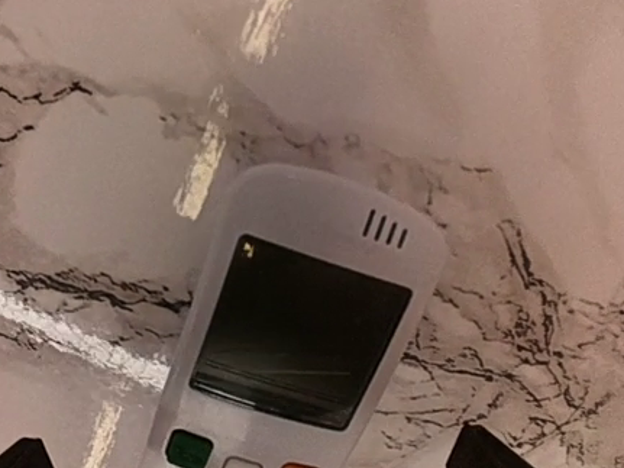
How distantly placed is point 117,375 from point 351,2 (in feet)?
0.358

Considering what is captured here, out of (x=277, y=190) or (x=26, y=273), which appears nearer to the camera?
(x=277, y=190)

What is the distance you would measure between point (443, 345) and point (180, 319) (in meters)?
0.068

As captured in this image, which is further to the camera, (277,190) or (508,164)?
(508,164)

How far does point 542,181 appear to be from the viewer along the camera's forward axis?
11.8cm

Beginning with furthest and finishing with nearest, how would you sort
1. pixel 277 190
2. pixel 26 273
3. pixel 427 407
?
pixel 427 407, pixel 26 273, pixel 277 190

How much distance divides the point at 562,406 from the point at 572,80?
9.6cm

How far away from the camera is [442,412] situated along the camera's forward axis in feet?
0.437

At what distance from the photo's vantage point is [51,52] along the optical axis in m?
0.099

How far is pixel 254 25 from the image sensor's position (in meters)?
0.102

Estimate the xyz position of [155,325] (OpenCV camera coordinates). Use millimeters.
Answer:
(-38, 23, 118)

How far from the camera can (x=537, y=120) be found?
0.374ft

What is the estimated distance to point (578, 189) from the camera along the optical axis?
120mm

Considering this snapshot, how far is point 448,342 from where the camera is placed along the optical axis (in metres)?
0.127

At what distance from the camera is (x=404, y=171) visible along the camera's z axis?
0.114 meters

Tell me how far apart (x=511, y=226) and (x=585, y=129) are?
0.107ft

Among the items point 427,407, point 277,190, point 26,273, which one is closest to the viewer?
point 277,190

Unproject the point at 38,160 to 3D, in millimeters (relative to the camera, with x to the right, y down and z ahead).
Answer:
(-64, -17, 105)

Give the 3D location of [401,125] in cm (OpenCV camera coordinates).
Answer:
(2.1, -2.4, 11.1)

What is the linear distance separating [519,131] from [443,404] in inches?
2.98

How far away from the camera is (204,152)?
0.109 m

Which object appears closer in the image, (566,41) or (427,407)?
(566,41)

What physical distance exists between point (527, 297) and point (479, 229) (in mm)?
26
